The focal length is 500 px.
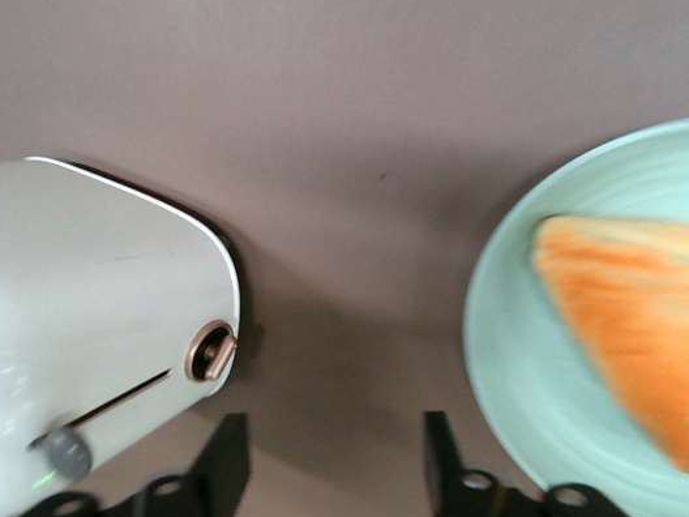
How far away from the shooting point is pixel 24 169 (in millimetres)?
336

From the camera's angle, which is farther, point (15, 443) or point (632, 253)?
point (15, 443)

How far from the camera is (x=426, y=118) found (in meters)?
0.259

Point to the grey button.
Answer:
[68,454]

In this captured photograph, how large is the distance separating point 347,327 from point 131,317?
0.124 metres

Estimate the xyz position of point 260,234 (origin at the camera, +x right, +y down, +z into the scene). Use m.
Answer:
(-0.054, -0.016, 0.327)

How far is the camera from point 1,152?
42.9cm

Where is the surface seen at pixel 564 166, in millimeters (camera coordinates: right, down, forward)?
(99, -42, 221)

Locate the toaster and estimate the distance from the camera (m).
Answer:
(80, 306), 0.237 m

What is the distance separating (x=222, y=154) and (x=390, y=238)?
0.124 m

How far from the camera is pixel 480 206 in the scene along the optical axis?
0.845ft

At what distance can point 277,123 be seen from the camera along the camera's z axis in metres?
0.301

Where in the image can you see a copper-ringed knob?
(213, 353)

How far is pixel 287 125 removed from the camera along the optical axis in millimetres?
298

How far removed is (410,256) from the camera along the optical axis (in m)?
0.283

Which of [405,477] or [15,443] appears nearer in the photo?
[15,443]

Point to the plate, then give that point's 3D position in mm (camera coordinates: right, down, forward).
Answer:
(521, 370), at (93, 58, 259)

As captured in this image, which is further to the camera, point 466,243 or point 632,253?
point 466,243

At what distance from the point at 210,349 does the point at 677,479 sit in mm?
261

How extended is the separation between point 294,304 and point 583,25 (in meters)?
0.224

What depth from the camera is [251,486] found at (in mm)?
395
